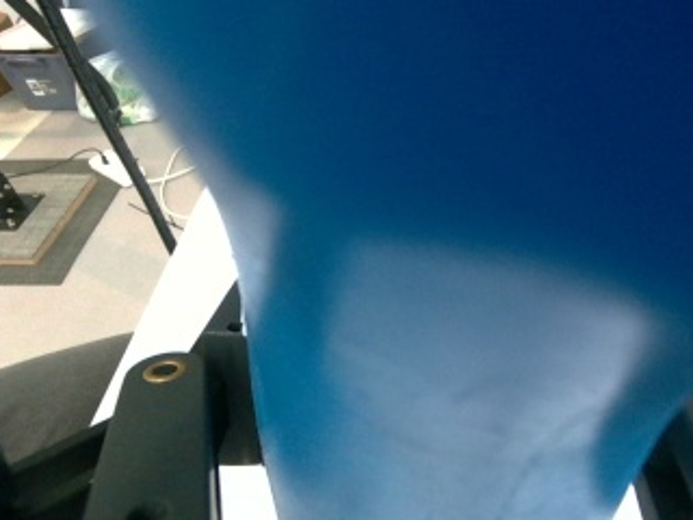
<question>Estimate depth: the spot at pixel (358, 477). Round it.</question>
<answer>7 cm.</answer>
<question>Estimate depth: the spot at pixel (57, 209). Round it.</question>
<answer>153 cm.</answer>
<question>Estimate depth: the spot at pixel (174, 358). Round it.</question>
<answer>8 cm.</answer>
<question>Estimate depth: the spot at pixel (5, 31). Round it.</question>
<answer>210 cm.</answer>
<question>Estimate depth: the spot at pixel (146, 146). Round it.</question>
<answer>185 cm.</answer>
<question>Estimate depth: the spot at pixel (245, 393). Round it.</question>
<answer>8 cm.</answer>
